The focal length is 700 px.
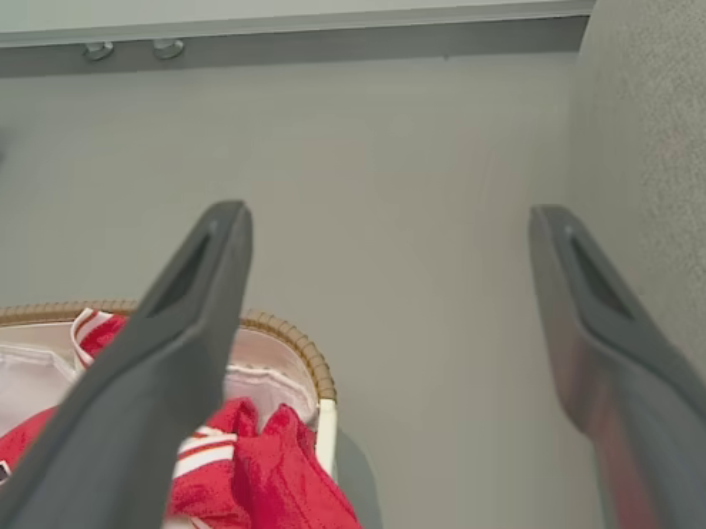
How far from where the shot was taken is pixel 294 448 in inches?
14.90

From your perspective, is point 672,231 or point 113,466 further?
point 672,231

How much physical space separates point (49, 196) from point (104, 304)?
38.5 cm

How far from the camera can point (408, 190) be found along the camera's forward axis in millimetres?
712

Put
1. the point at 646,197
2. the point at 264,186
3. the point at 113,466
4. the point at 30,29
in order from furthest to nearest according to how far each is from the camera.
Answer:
the point at 30,29 > the point at 264,186 > the point at 646,197 > the point at 113,466

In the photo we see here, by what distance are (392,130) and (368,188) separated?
9.2 centimetres

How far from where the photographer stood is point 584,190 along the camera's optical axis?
0.436 m

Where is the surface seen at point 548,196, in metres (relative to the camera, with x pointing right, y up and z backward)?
(0.189, 0.068, -0.675)

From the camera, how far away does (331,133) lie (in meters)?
0.783

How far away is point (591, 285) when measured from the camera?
0.094 metres

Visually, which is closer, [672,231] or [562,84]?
[672,231]

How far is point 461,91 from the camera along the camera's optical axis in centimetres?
79.4

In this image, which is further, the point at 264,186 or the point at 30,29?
the point at 30,29

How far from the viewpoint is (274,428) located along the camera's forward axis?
1.389 ft

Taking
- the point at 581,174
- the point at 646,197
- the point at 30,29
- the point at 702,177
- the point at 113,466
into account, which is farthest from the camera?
the point at 30,29

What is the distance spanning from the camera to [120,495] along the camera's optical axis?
71 mm

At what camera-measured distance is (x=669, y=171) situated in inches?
11.84

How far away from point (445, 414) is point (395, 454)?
5.0cm

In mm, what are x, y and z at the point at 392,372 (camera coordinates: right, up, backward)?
(33, -88, -587)

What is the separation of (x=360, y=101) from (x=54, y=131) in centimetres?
37.5

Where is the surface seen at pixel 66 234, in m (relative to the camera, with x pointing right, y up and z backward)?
(-0.301, 0.033, -0.742)

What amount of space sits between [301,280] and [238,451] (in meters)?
0.290

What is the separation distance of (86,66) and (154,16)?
18.0cm
